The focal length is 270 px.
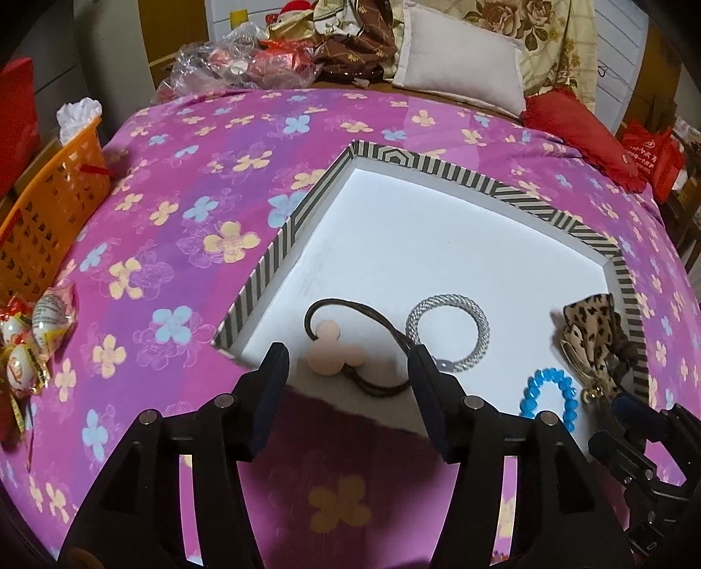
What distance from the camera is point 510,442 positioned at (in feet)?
0.203

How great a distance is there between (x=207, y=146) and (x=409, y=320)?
35.4 cm

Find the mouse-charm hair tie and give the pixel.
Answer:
[335,350]

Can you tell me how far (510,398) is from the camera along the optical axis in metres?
0.146

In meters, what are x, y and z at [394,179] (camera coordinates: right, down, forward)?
(0.048, -0.109, 0.257)

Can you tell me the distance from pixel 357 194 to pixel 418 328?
0.452 feet

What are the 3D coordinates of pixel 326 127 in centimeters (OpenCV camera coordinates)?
(-2.9, -22.2, 33.1)

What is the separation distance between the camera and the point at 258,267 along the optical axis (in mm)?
153

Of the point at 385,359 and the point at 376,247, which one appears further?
the point at 376,247

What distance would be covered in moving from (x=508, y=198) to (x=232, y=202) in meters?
0.272

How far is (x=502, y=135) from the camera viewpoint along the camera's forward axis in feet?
1.153

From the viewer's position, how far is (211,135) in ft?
1.091

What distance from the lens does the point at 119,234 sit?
0.223 metres

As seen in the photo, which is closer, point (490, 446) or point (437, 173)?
point (490, 446)

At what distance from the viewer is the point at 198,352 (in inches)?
6.37

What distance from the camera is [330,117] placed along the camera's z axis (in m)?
0.345

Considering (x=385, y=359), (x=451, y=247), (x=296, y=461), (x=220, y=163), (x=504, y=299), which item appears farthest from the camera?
(x=220, y=163)

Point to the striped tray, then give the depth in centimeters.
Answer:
[280,254], 17.4 centimeters

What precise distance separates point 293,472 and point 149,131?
1.861 ft
